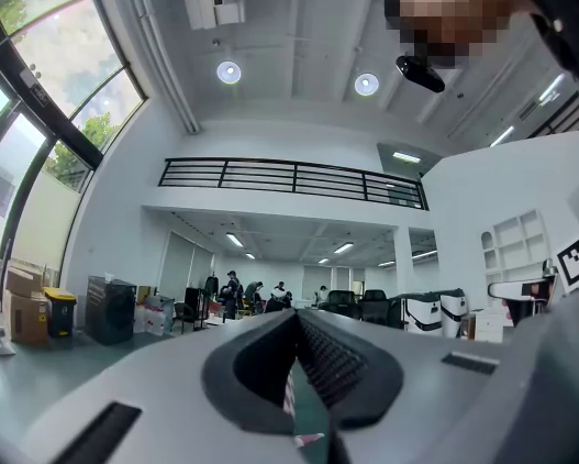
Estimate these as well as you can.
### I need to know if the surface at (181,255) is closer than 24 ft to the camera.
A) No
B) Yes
B) Yes

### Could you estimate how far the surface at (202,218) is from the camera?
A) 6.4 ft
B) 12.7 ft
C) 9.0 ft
B) 12.7 ft

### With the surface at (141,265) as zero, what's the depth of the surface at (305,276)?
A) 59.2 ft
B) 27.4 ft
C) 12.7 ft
C) 12.7 ft

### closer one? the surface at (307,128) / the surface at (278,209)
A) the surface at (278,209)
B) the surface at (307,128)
A) the surface at (278,209)

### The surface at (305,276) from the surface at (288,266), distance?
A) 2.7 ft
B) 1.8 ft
A) 2.7 ft

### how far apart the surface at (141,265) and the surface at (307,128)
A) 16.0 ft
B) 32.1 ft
A) 16.0 ft

